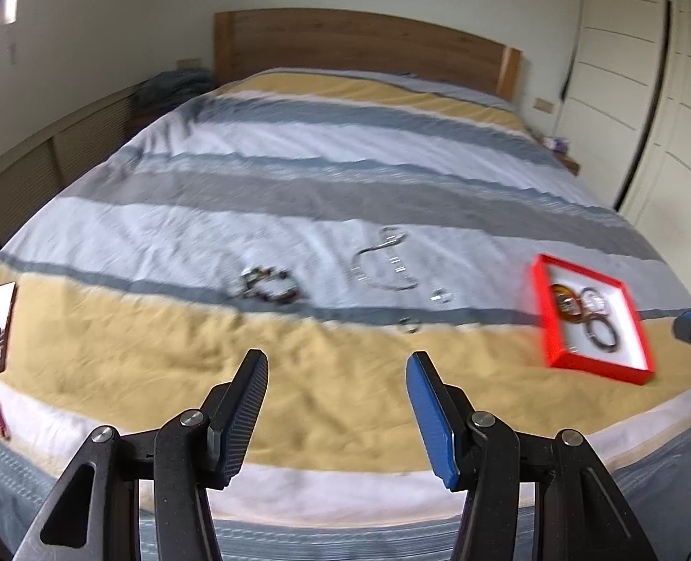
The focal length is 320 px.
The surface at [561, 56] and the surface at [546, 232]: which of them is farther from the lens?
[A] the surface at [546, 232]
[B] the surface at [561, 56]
[B]
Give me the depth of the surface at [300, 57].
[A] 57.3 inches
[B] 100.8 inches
[A]
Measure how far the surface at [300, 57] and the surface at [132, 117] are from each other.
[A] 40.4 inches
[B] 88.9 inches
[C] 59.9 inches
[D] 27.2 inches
[A]
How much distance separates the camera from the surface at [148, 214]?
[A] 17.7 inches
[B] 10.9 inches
[A]
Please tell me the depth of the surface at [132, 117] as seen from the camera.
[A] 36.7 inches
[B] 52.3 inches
[B]
